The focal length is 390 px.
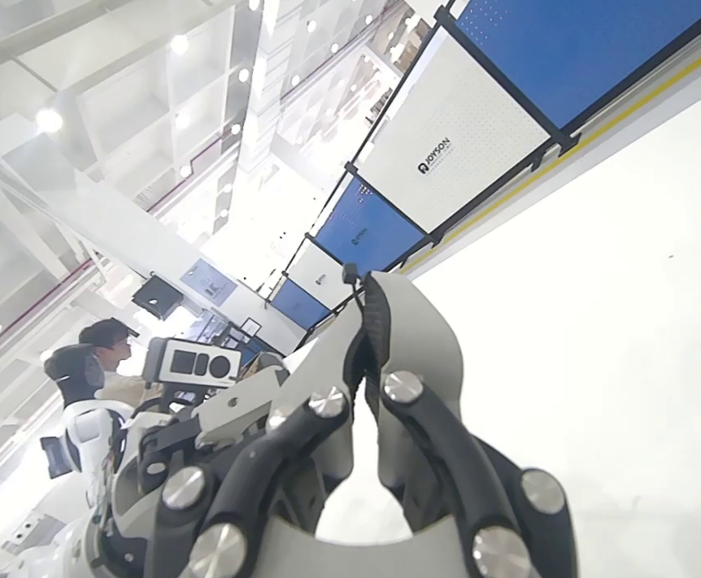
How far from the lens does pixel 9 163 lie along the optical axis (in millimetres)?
3733

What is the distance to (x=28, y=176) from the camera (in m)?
3.871

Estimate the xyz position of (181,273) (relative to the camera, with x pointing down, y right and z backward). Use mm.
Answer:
(-181, -1939, -4452)

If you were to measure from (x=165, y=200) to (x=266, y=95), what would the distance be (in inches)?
90.35

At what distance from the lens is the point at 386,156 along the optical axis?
117.13 inches

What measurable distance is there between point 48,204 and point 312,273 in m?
2.832

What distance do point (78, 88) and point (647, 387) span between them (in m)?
5.497

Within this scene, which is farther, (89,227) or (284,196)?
(284,196)

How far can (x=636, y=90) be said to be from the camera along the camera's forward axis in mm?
1858

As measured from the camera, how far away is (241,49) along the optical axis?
5573 millimetres

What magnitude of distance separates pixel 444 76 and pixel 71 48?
13.719 ft

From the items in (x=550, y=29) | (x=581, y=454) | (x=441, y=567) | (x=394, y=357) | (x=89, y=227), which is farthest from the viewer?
(x=89, y=227)

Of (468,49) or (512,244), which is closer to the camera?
(512,244)

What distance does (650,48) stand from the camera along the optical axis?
1715mm

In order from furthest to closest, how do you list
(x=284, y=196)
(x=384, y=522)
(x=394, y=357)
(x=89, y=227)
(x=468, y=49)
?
1. (x=284, y=196)
2. (x=89, y=227)
3. (x=468, y=49)
4. (x=384, y=522)
5. (x=394, y=357)

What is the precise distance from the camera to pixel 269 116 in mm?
6302

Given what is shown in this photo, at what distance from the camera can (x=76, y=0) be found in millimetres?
4225

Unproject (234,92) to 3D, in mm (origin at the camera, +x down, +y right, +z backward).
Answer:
(-3038, -1726, -5900)

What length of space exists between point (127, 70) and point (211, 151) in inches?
66.90

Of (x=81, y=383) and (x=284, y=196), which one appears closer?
(x=81, y=383)

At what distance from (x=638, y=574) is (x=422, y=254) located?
11.251 feet

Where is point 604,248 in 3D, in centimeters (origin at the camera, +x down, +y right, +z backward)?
(-3.8, 23.8, -32.5)

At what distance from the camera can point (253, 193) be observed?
21.781ft
